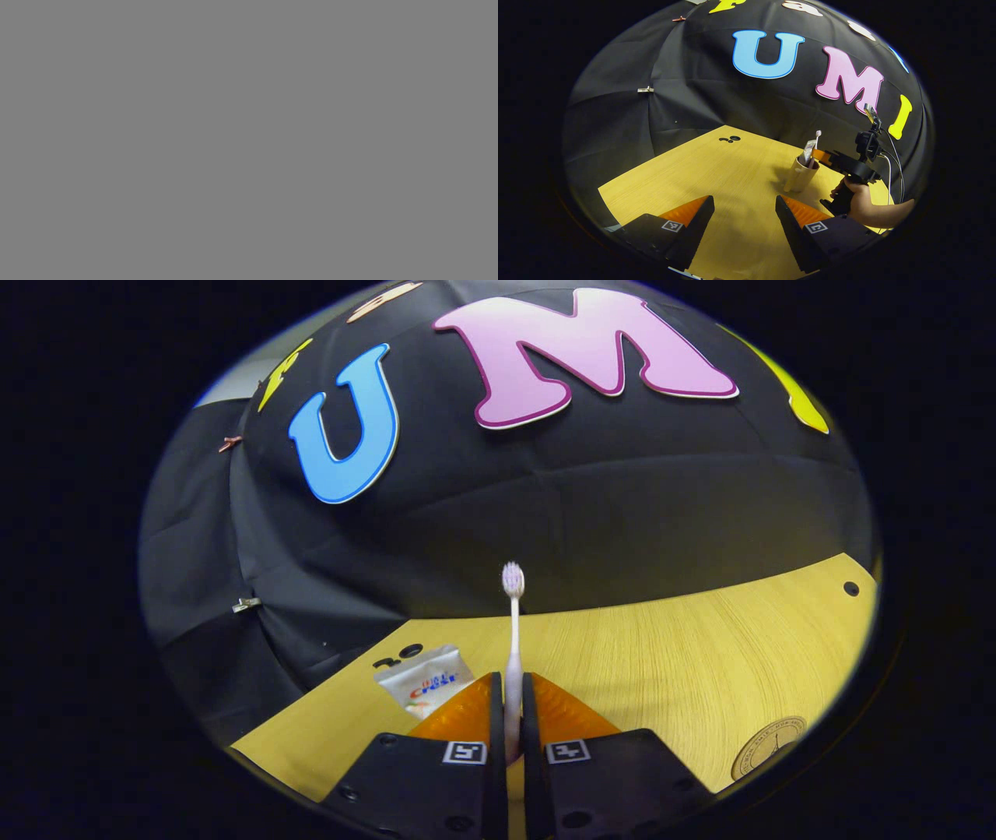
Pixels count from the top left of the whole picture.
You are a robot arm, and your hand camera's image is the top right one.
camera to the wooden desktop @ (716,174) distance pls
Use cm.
34.2
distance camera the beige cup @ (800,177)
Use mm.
309
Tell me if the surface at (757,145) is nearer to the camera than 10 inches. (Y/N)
N
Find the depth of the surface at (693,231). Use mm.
69
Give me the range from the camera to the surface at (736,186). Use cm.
31.6
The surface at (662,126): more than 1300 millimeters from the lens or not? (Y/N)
N
